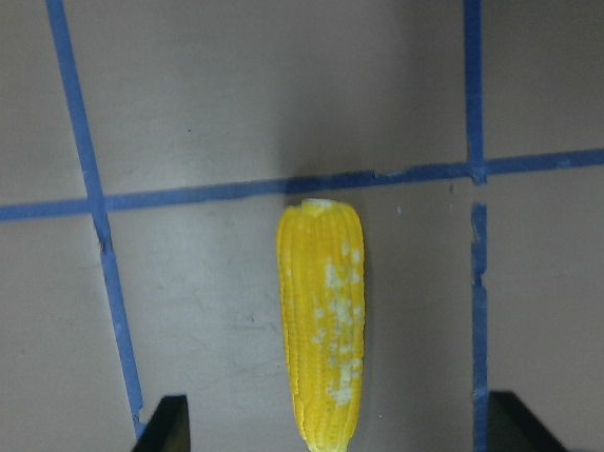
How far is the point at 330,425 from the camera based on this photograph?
0.295m

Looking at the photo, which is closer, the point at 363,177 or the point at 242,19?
the point at 242,19

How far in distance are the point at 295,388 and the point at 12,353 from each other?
0.652 feet

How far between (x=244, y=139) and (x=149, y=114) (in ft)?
0.192

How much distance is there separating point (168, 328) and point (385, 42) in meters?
0.228

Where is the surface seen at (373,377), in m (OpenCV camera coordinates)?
(0.050, 0.105, 0.339)

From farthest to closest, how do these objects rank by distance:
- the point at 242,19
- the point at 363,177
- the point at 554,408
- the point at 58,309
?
the point at 554,408, the point at 58,309, the point at 363,177, the point at 242,19

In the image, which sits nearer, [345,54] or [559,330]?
[345,54]

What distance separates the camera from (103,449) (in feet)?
1.154

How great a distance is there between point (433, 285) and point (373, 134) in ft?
0.350

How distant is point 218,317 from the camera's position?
327 mm

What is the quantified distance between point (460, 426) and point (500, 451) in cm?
23.5

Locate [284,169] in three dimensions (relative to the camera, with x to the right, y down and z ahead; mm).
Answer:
(-11, -35, 302)

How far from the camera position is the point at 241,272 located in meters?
0.319

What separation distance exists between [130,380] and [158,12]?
24.0cm

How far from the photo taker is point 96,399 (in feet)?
1.121

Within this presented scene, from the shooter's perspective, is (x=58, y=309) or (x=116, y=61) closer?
(x=116, y=61)

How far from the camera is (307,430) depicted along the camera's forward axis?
301mm

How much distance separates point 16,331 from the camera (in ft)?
1.075

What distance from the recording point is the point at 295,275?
0.273m

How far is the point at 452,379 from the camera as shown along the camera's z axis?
1.114 ft

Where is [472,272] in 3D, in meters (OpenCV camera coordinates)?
(0.111, 0.030, 0.320)

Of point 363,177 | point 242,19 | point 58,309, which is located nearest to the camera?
point 242,19
